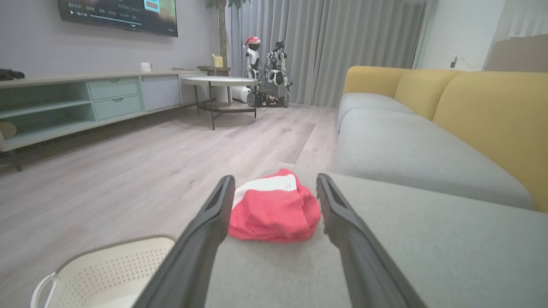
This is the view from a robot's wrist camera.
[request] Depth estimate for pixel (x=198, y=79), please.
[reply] 2.08 metres
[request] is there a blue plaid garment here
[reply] No
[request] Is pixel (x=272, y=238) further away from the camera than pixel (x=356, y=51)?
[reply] No
